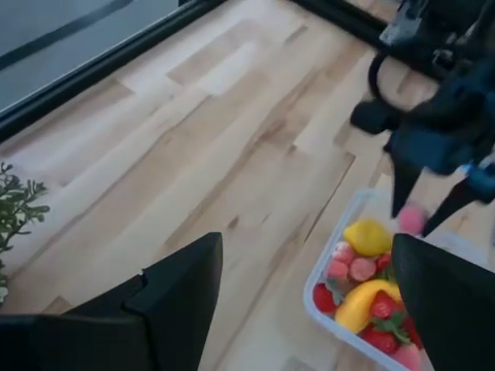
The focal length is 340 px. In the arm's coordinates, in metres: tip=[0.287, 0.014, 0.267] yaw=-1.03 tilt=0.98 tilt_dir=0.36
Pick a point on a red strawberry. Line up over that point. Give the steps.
Red strawberry: at (322, 295)
Spot straight below the gripper: (217, 360)
Gap right in the picture: about 0.103 m
Gap up in the picture: about 0.064 m
Picture right, in the arm's axes = (cos(yaw), sin(yaw)) = (cos(-1.03), sin(-1.03)) = (0.515, -0.857)
Picture up, in the arm's axes = (-sin(yaw), cos(yaw)) = (0.857, 0.515)
Move = gap right * picture right + gap up * picture up = 0.103 * (0.515, -0.857) + 0.064 * (0.857, 0.515) = (0.108, -0.055) m
Target = tip + move = (0.287, 0.014) + (0.108, -0.055) = (0.395, -0.041) m
Length of the move = sqrt(0.108^2 + (-0.055)^2) = 0.121 m
Lined up before the move (within 0.02 m)? 0.121 >= 0.02, so no
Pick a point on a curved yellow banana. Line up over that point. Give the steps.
Curved yellow banana: at (352, 314)
Spot straight below the gripper: (217, 360)
Gap right in the picture: about 0.129 m
Gap up in the picture: about 0.042 m
Picture right, in the arm's axes = (cos(yaw), sin(yaw)) = (cos(-1.03), sin(-1.03)) = (0.515, -0.857)
Picture up, in the arm's axes = (-sin(yaw), cos(yaw)) = (0.857, 0.515)
Move = gap right * picture right + gap up * picture up = 0.129 * (0.515, -0.857) + 0.042 * (0.857, 0.515) = (0.102, -0.089) m
Target = tip + move = (0.287, 0.014) + (0.102, -0.089) = (0.389, -0.075) m
Length of the move = sqrt(0.102^2 + (-0.089)^2) = 0.135 m
Lined up before the move (within 0.02 m)? 0.135 >= 0.02, so no
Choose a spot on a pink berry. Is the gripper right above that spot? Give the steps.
Pink berry: at (363, 266)
Spot straight below the gripper: (217, 360)
Gap right in the picture: about 0.150 m
Gap up in the picture: about 0.096 m
Picture right, in the arm's axes = (cos(yaw), sin(yaw)) = (cos(-1.03), sin(-1.03)) = (0.515, -0.857)
Picture up, in the arm's axes = (-sin(yaw), cos(yaw)) = (0.857, 0.515)
Move = gap right * picture right + gap up * picture up = 0.150 * (0.515, -0.857) + 0.096 * (0.857, 0.515) = (0.160, -0.079) m
Target = tip + move = (0.287, 0.014) + (0.160, -0.079) = (0.447, -0.065) m
Length of the move = sqrt(0.160^2 + (-0.079)^2) = 0.178 m
Lined up (within 0.02 m)? 0.178 >= 0.02, so no
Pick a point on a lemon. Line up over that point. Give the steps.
Lemon: at (368, 236)
Spot straight below the gripper: (217, 360)
Gap right in the picture: about 0.158 m
Gap up in the picture: about 0.130 m
Picture right, in the arm's axes = (cos(yaw), sin(yaw)) = (cos(-1.03), sin(-1.03)) = (0.515, -0.857)
Picture up, in the arm's axes = (-sin(yaw), cos(yaw)) = (0.857, 0.515)
Move = gap right * picture right + gap up * picture up = 0.158 * (0.515, -0.857) + 0.130 * (0.857, 0.515) = (0.193, -0.068) m
Target = tip + move = (0.287, 0.014) + (0.193, -0.068) = (0.480, -0.054) m
Length of the move = sqrt(0.193^2 + (-0.068)^2) = 0.205 m
Lined up before the move (within 0.02 m)? 0.205 >= 0.02, so no
